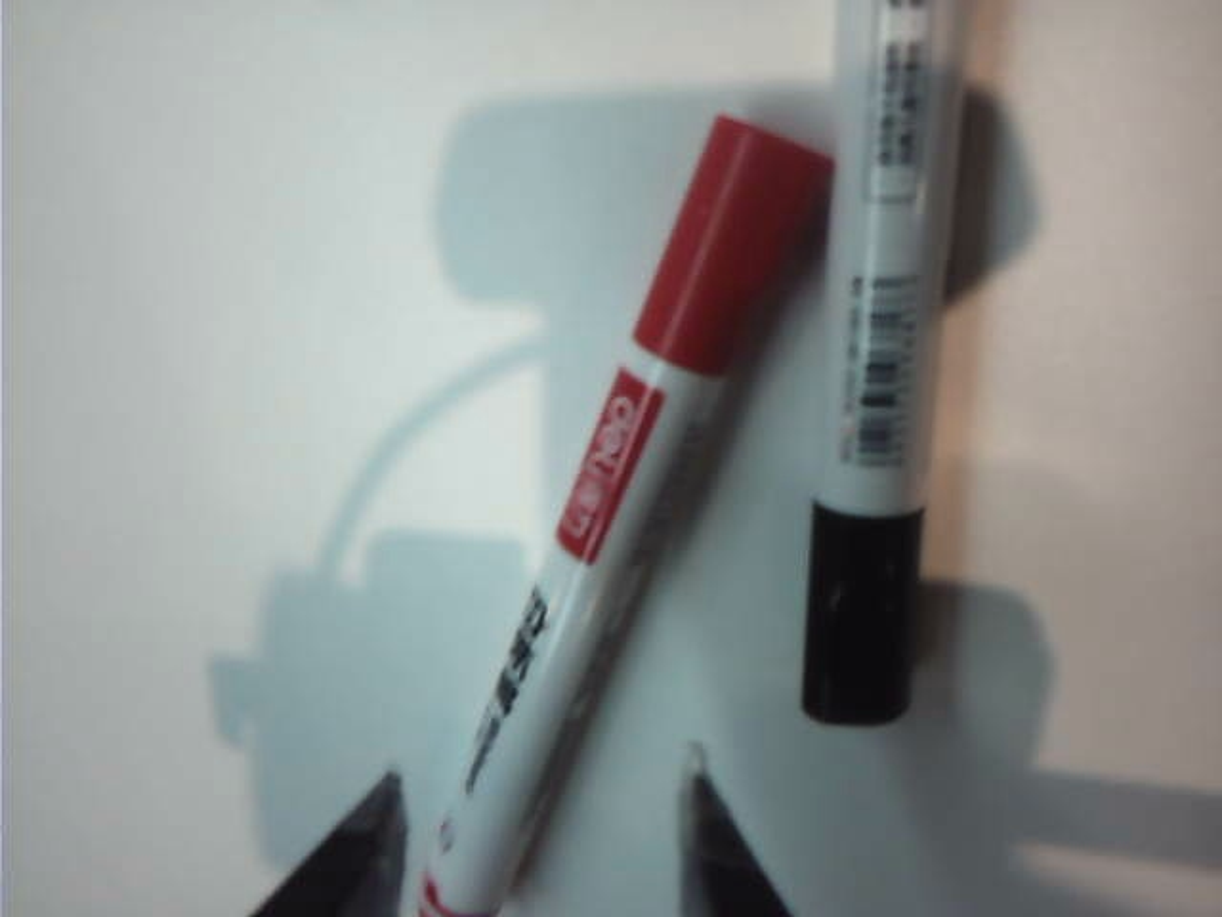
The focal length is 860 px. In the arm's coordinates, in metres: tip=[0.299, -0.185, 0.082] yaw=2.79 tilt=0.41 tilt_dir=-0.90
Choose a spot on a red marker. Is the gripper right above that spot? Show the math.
Red marker: pixel (631, 480)
Where the gripper would land: (680, 611)
Gap right in the image ≈ -0.004 m
Gap up in the image ≈ 0.026 m
Image right, in the arm's axes = (cos(yaw), sin(yaw)) = (cos(2.79), sin(2.79)) = (-0.939, 0.344)
Image up, in the arm's axes = (-sin(yaw), cos(yaw)) = (-0.344, -0.939)
Move = gap right · image right + gap up · image up = -0.004 · (-0.939, 0.344) + 0.026 · (-0.344, -0.939) = (-0.005, -0.026) m
Goal = tip + move = (0.299, -0.185) + (-0.005, -0.026) = (0.294, -0.211) m
Distance to move = √((-0.005)² + (-0.026)²) = 0.026 m
Lined up (within 0.02 m)? 0.026 ≥ 0.02, so no
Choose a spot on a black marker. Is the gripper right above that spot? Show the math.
Black marker: pixel (869, 383)
Where the gripper would land: (680, 611)
Gap right in the image ≈ 0.027 m
Gap up in the image ≈ 0.043 m
Image right, in the arm's axes = (cos(yaw), sin(yaw)) = (cos(2.79), sin(2.79)) = (-0.939, 0.344)
Image up, in the arm's axes = (-sin(yaw), cos(yaw)) = (-0.344, -0.939)
Move = gap right · image right + gap up · image up = 0.027 · (-0.939, 0.344) + 0.043 · (-0.344, -0.939) = (-0.040, -0.031) m
Goal = tip + move = (0.299, -0.185) + (-0.040, -0.031) = (0.259, -0.216) m
Distance to move = √((-0.040)² + (-0.031)²) = 0.051 m
Lined up (within 0.02 m)? 0.051 ≥ 0.02, so no
